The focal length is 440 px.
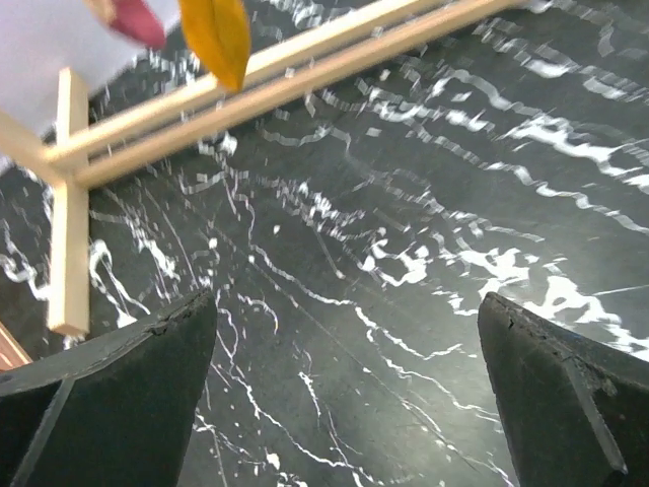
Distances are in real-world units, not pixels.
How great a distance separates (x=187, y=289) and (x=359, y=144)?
16.1cm

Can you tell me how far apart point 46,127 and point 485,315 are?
473 mm

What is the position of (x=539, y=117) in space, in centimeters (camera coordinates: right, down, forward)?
(14.7, -8.6, 28.8)

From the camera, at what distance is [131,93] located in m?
0.443

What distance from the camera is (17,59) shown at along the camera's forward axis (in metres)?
0.415

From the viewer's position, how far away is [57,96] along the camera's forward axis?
44.8 centimetres

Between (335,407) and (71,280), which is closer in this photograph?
(335,407)

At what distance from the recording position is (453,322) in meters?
0.244

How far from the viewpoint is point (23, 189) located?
42.0 centimetres

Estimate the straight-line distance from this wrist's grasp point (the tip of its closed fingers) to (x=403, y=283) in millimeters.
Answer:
122

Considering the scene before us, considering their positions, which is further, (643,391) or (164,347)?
(164,347)

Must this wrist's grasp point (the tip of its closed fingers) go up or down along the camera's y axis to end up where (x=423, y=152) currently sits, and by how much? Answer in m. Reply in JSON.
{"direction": "up", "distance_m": 0.083}

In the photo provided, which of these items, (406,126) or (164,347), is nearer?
(164,347)

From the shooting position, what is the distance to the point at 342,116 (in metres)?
0.344

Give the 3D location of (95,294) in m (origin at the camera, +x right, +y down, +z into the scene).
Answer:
(-0.168, 0.038, 0.333)

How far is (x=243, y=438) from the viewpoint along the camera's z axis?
0.249 metres

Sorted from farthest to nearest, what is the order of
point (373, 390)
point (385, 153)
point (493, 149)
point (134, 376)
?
point (385, 153)
point (493, 149)
point (373, 390)
point (134, 376)

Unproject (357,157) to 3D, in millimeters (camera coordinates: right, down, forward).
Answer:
(25, -62, 319)

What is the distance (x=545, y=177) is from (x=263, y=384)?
0.707ft

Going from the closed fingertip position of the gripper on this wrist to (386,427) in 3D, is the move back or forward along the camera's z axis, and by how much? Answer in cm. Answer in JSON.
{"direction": "forward", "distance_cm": 8.0}

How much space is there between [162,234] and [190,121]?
0.093 meters

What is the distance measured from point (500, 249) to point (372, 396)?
4.48 inches

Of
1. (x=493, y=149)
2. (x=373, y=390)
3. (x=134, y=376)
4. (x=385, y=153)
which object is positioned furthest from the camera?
(x=385, y=153)

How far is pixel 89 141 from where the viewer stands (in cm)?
34.6

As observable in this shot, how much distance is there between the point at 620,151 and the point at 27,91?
0.503 m

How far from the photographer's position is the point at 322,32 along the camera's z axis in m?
0.323

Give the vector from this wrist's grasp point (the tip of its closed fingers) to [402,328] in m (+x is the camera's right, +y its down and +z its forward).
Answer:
(0.037, 0.030, 0.102)
